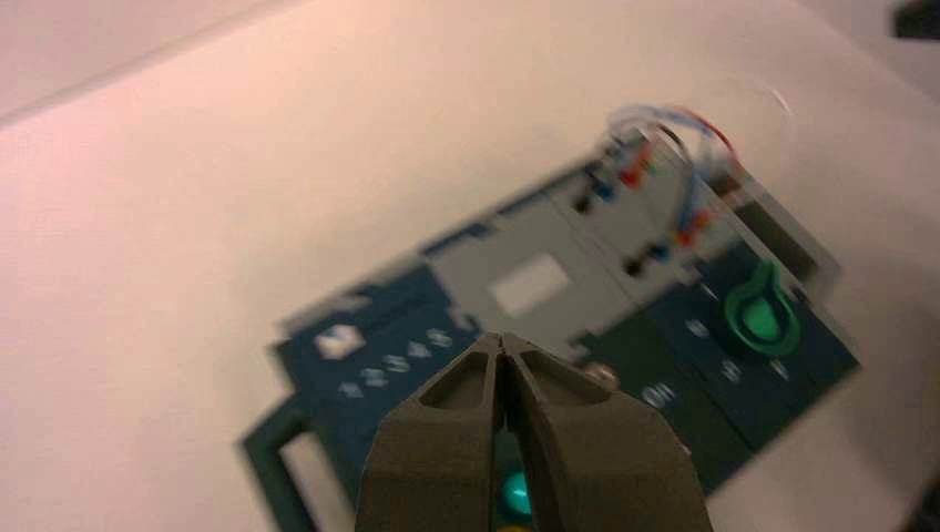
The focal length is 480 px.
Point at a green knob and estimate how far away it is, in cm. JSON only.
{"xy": [758, 309], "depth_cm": 29.6}
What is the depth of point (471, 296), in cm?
30.9
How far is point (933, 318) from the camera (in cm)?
41.5
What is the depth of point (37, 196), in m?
0.414
